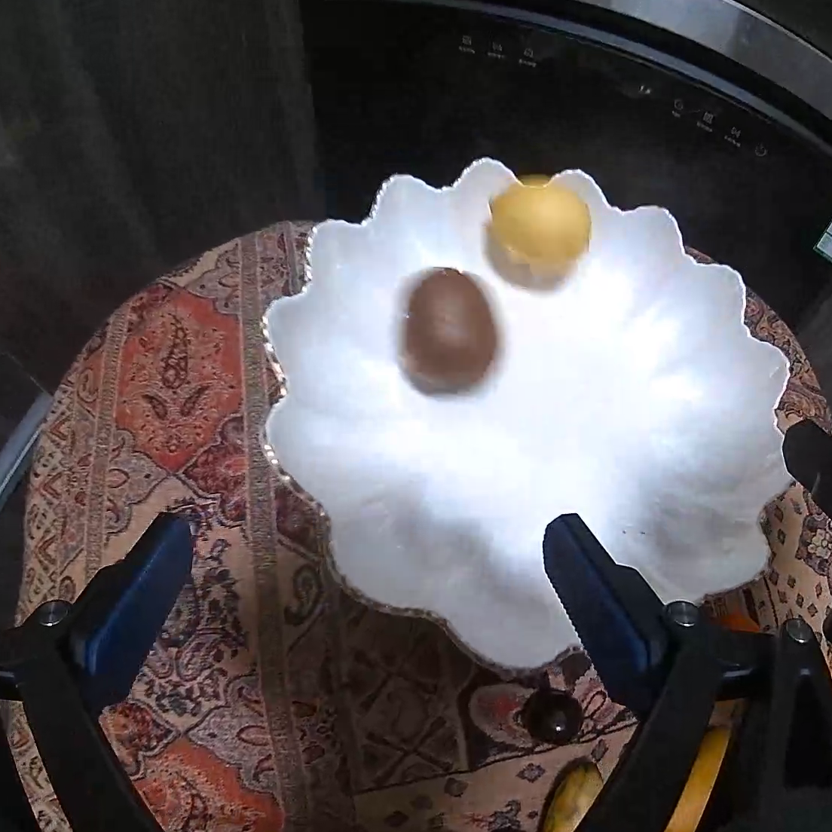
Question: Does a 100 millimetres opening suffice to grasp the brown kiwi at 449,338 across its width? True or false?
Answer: True.

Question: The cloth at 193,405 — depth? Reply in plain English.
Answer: The z-distance from the camera to the cloth at 193,405 is 272 millimetres.

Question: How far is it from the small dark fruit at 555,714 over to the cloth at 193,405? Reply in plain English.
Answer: The straight-line distance between the small dark fruit at 555,714 and the cloth at 193,405 is 261 millimetres.

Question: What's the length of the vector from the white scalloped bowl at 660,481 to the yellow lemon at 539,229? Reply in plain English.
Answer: The direct distance between the white scalloped bowl at 660,481 and the yellow lemon at 539,229 works out to 159 millimetres.

